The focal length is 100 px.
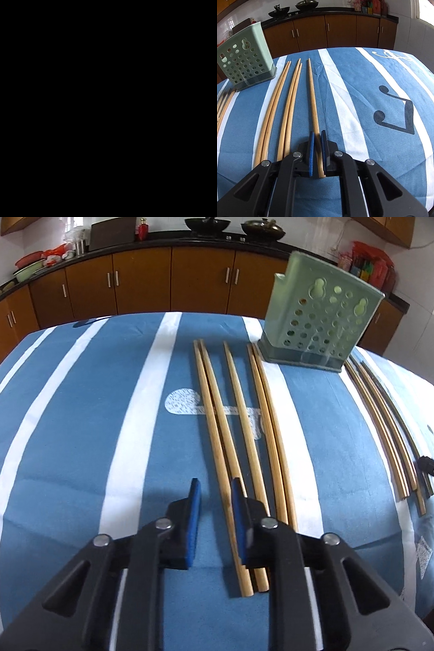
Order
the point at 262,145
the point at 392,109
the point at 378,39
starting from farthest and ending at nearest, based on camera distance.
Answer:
the point at 378,39, the point at 392,109, the point at 262,145

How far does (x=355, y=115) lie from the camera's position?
14.5cm

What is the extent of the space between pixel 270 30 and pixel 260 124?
1300 millimetres

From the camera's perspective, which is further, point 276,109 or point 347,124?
point 276,109

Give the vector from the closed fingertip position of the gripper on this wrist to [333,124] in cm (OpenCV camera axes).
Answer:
(2.0, -1.4, 0.9)

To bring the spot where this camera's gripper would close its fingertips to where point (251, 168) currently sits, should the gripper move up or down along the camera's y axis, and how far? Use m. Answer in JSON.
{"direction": "down", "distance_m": 0.049}

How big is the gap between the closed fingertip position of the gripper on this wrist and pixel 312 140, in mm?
32

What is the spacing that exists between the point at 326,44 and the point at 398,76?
1.231 meters

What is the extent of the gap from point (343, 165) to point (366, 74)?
20.0 cm

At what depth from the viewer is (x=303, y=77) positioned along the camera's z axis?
0.207 meters

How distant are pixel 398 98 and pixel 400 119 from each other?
4.6 cm

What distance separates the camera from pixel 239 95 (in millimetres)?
194

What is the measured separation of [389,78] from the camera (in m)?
0.197

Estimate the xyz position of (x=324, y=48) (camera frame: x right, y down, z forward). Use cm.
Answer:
(0.3, -80.0, 120.4)

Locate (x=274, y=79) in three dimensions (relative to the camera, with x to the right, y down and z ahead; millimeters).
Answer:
(-118, -68, 214)

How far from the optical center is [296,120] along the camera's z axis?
0.145m

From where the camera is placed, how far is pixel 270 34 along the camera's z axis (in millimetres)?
874

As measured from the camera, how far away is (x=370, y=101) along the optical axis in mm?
159

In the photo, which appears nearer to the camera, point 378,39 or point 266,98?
point 266,98

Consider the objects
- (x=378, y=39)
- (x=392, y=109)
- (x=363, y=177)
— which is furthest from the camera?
(x=378, y=39)

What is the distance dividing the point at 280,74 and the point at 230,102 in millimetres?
158

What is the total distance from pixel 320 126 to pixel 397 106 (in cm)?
13.6

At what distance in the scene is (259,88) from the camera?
0.659 ft

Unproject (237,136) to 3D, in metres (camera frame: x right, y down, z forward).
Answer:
(-0.155, 0.051, 0.127)

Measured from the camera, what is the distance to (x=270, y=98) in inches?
6.94

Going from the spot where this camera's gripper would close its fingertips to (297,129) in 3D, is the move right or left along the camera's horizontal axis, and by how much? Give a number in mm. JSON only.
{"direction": "left", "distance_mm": 31}

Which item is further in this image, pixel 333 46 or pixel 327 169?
pixel 333 46
